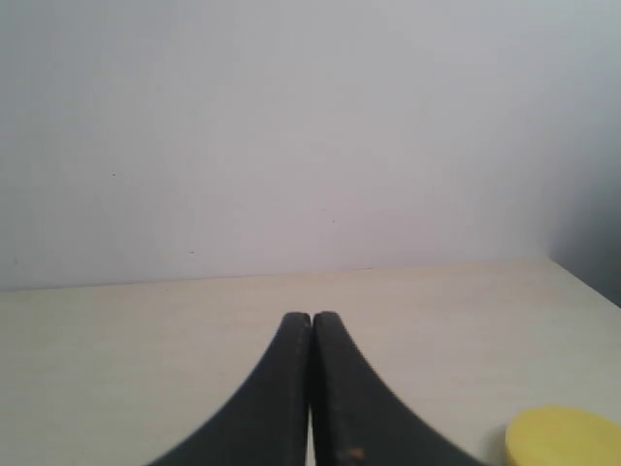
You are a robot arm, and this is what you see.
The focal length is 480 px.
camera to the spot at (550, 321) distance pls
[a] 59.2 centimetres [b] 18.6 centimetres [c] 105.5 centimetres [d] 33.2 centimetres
a
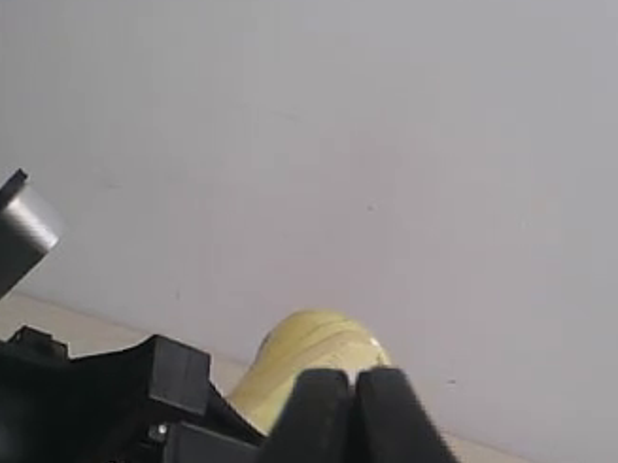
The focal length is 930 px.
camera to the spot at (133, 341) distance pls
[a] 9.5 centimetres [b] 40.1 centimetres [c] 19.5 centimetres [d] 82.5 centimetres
d
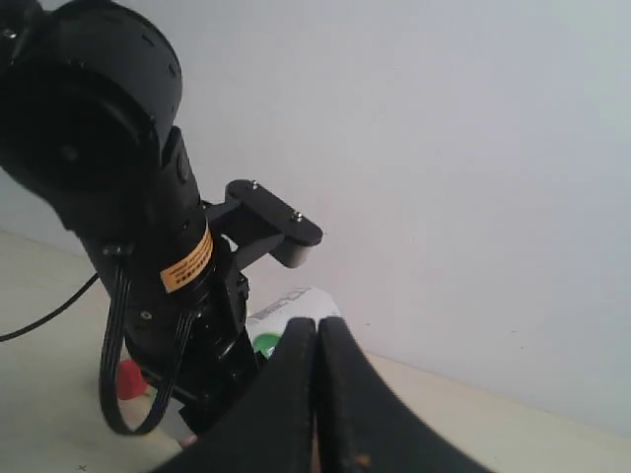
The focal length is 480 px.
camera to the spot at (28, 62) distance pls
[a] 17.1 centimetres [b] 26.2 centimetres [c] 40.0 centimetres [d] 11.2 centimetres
a
